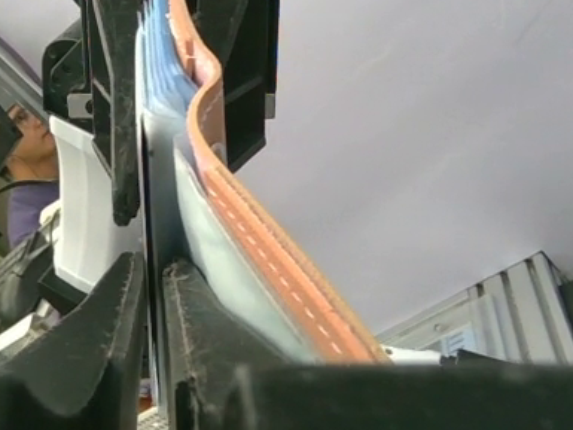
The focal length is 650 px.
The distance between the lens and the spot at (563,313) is 67.3 cm.
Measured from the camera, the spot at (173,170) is 12.2 cm away.
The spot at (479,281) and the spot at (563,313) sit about 12.7 cm from each other.
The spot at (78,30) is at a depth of 32.7 cm.
